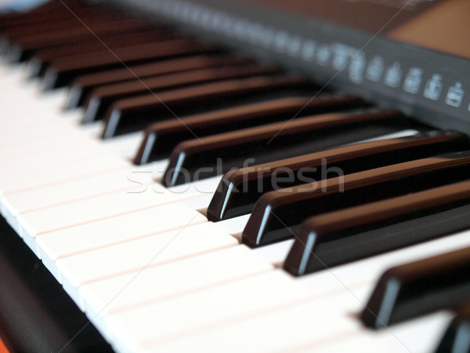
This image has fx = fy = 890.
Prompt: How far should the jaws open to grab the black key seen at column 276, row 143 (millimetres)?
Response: ~10 millimetres

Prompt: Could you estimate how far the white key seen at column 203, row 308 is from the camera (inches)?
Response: ~7.7 inches

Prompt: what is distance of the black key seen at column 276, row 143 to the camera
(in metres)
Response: ~0.271 metres

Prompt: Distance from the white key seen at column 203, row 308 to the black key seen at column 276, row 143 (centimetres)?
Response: ~8.6 centimetres

